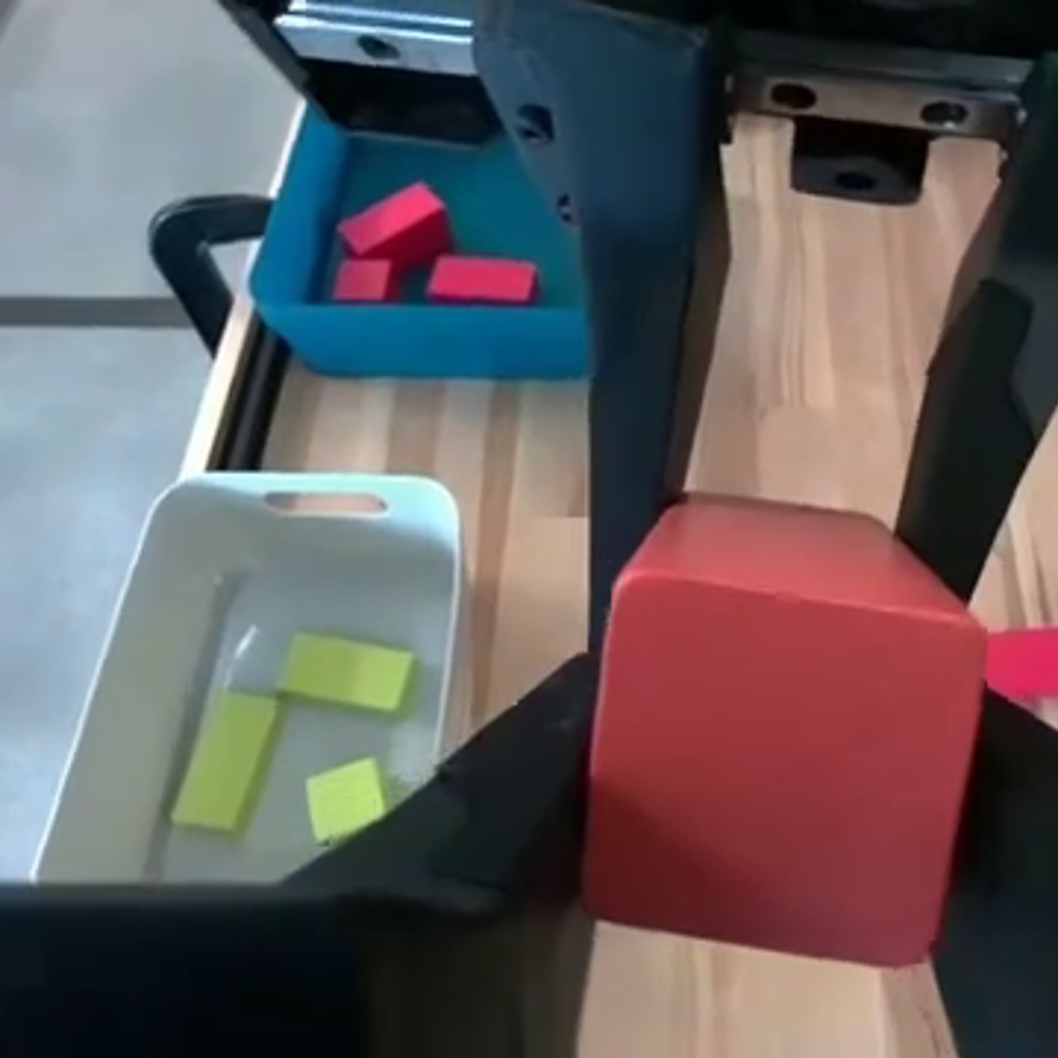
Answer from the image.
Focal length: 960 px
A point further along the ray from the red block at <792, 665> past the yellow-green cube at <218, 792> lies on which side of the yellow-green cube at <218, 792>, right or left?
left
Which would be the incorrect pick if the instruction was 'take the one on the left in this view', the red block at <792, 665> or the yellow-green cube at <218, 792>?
the red block
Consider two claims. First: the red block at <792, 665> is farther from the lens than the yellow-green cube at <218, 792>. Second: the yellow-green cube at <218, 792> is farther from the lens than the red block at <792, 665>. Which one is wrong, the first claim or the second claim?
the first claim
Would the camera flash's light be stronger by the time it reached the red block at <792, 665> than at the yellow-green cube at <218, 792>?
yes
